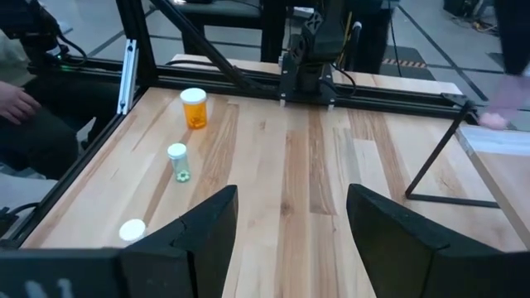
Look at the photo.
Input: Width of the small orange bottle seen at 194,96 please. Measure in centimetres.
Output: About 3.9 centimetres, judging by the image.
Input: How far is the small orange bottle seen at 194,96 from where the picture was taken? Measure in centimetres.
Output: The camera is 48.5 centimetres from the small orange bottle seen at 194,96.
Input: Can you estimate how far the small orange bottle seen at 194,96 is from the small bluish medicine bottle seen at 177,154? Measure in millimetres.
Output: Looks like 145 millimetres.
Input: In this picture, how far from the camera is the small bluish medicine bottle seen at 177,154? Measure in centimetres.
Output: Depth: 38.3 centimetres.
